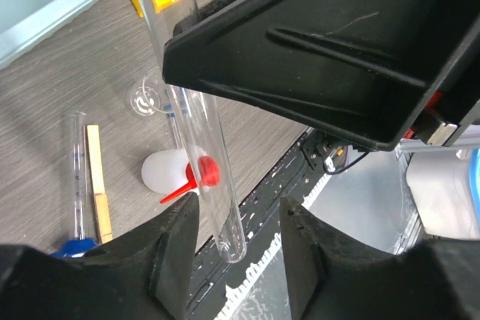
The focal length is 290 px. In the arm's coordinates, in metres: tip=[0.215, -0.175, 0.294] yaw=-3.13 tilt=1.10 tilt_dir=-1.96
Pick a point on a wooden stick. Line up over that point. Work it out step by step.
Wooden stick: at (94, 147)
Where the gripper would land: (108, 191)
Error right in the picture ≈ -0.021 m
Error up in the picture ≈ 0.055 m
Picture right, in the arm's axes = (cos(yaw), sin(yaw)) = (cos(-3.13), sin(-3.13)) = (-1.000, -0.012)
Picture up, in the arm's axes = (-sin(yaw), cos(yaw)) = (0.012, -1.000)
Move = error right × picture right + error up × picture up = -0.021 × (-1.000, -0.012) + 0.055 × (0.012, -1.000) = (0.022, -0.055) m
New position = tip + move = (0.215, -0.175) + (0.022, -0.055) = (0.237, -0.230) m
Distance to move = √(0.022² + (-0.055)²) = 0.059 m
Lined up already (within 0.02 m)? 0.059 ≥ 0.02, so no
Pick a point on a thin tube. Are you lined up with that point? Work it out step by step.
Thin tube: at (77, 128)
Where the gripper would land: (108, 191)
Error right in the picture ≈ -0.041 m
Error up in the picture ≈ 0.076 m
Picture right, in the arm's axes = (cos(yaw), sin(yaw)) = (cos(-3.13), sin(-3.13)) = (-1.000, -0.012)
Picture up, in the arm's axes = (-sin(yaw), cos(yaw)) = (0.012, -1.000)
Move = error right × picture right + error up × picture up = -0.041 × (-1.000, -0.012) + 0.076 × (0.012, -1.000) = (0.042, -0.076) m
New position = tip + move = (0.215, -0.175) + (0.042, -0.076) = (0.257, -0.251) m
Distance to move = √(0.042² + (-0.076)²) = 0.087 m
Lined up (within 0.02 m)? 0.087 ≥ 0.02, so no
